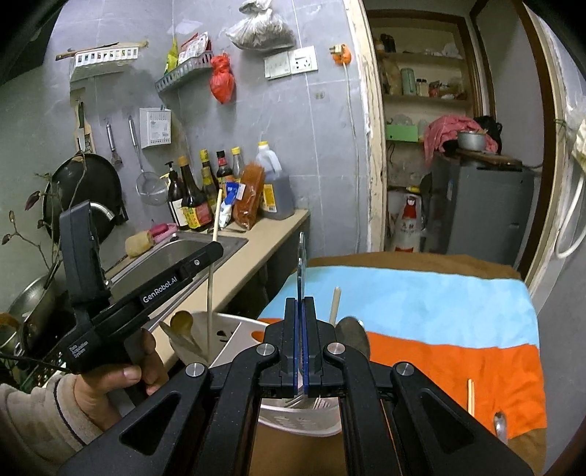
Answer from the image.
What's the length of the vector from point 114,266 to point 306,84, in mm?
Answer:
875 mm.
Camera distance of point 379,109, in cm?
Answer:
53.1 cm.
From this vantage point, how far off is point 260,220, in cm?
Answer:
74.2 cm.
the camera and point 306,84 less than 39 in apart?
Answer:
Yep.
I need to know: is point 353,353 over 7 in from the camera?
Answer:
Nope.
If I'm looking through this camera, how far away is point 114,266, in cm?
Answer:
61.0 cm.
